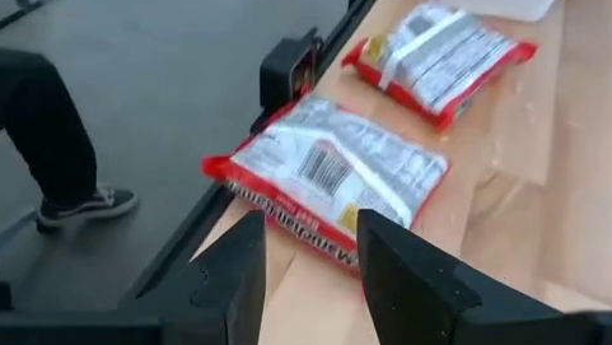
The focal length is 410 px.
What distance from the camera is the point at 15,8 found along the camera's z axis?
1827 millimetres

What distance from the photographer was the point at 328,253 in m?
0.252

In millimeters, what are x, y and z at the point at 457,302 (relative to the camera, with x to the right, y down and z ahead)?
(22, 19, 63)

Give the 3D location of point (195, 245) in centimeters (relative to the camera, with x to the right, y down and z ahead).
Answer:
(-7.2, 4.7, 26.5)

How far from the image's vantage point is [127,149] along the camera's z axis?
1.332 metres

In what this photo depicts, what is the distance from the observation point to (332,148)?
25.8 centimetres

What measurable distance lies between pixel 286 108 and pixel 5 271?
110.7 centimetres

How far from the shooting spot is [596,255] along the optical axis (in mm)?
280

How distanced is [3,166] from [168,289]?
1.489 metres

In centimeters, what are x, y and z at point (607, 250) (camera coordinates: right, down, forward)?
(19.6, 5.0, 28.4)

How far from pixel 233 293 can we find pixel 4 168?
1483mm

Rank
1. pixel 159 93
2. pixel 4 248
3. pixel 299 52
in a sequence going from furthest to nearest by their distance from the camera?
pixel 159 93
pixel 4 248
pixel 299 52

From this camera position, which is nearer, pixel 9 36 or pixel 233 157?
pixel 233 157

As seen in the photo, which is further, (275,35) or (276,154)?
(275,35)

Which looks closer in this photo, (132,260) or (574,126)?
(574,126)

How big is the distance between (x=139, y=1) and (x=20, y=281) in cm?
146.3

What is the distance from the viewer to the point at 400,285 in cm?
8.1

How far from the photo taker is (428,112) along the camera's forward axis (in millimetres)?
337

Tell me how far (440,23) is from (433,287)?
0.350m

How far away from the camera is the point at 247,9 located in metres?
1.929

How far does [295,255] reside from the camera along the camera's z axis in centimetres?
26.4

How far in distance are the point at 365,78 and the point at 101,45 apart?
169.4cm

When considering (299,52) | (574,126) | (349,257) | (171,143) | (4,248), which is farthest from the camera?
(171,143)
